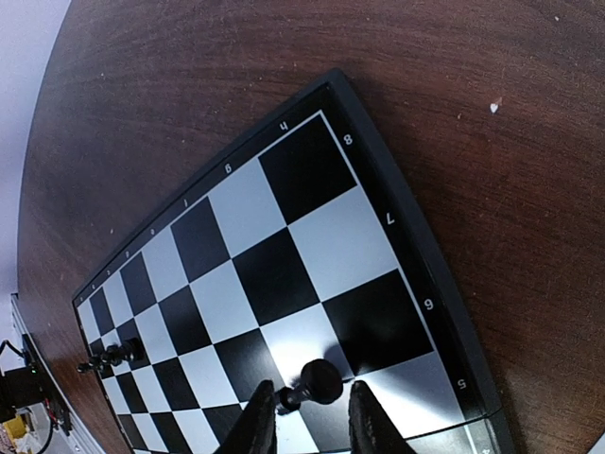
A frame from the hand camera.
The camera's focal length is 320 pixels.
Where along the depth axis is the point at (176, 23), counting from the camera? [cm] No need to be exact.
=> About 18 cm from the camera.
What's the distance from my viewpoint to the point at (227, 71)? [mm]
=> The point at (227, 71) sits about 160 mm away.
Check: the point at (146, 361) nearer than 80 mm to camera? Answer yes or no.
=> no
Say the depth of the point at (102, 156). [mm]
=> I'd estimate 224 mm.
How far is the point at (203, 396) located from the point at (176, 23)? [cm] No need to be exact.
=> That's roughly 24 cm.
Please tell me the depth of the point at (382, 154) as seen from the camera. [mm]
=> About 106 mm from the camera.
